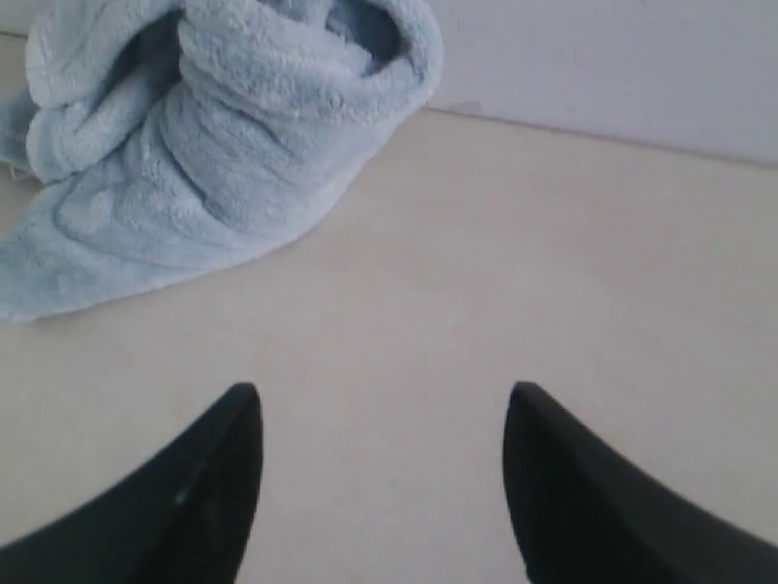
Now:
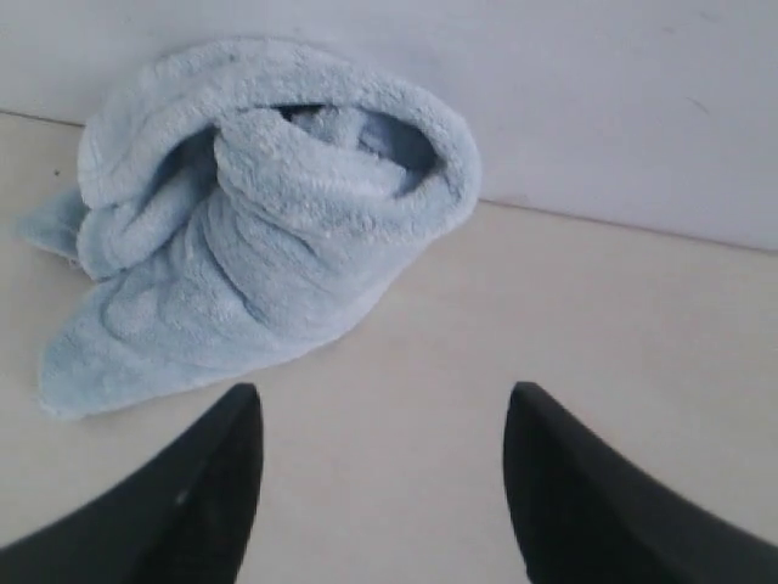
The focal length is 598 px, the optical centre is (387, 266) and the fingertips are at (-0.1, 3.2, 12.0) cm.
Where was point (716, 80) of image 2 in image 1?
out of view
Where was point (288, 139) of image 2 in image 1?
[258, 15]
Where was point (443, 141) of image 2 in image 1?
[408, 21]
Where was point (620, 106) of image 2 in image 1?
out of view
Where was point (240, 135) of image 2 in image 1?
[207, 14]
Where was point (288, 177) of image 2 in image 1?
[258, 53]
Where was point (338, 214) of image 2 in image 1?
[307, 92]
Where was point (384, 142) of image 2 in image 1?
[350, 28]
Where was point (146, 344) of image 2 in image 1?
[102, 244]
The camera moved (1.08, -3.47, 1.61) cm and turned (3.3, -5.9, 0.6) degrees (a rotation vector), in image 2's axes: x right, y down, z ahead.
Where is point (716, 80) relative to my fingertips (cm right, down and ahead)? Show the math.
Same point in image 1: out of view, so can't triangulate
Estimated depth ≈ 19.8 cm
Right of the camera = (x - centre x) * depth / focal length = (716 - 387) * 19.8 / 598 = 10.9 cm
Down from the camera = (y - centre y) * depth / focal length = (80 - 266) * 19.8 / 598 = -6.2 cm
Offset = (right, down, depth) - fingertips = (10.9, -6.2, 19.8) - (-0.1, 3.2, 12.0) = (11.0, -9.4, 7.8) cm
Between the fingers? no
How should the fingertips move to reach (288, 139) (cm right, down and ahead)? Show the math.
Same point in image 1: (258, 15)
Lens distortion: small
Without the rotation = (258, 15) rotated by (-3.3, 5.9, -0.6) degrees = (321, 59)
Shift in y = 59 - 139 = -80 px
Pixels from centre = 59 - 266 = -207 px
Depth = (focal length * move down - pixels from centre * move ahead) / shift = (598 * (-3.47) - (-207) * 1.61) / (-80) = (-2075.06 - (-333.27)) / (-80) = -1741.79 / (-80) = 21.8 cm
Right of the camera = (x - centre x) * depth / focal length = (288 - 387) * 21.8 / 598 = -3.6 cm
Down from the camera = (y - centre y) * depth / focal length = (139 - 266) * 21.8 / 598 = -4.6 cm
Offset = (right, down, depth) - fingertips = (-3.6, -4.6, 21.8) - (-0.1, 3.2, 12.0) = (-3.5, -7.8, 9.8) cm
Between the fingers? no
